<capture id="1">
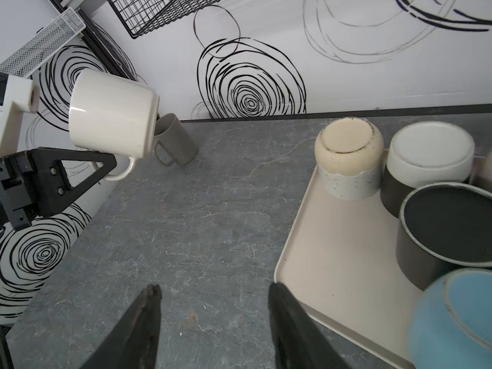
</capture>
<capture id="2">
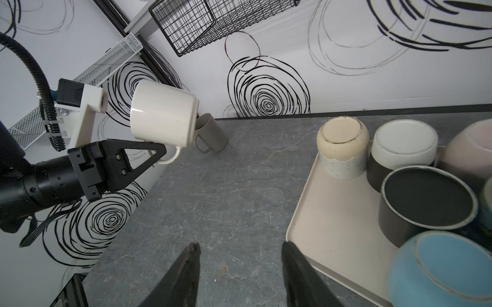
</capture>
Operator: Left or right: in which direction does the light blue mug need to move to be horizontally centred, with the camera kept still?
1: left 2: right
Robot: 1: left
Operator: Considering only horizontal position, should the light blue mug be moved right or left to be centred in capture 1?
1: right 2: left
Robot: 2: left
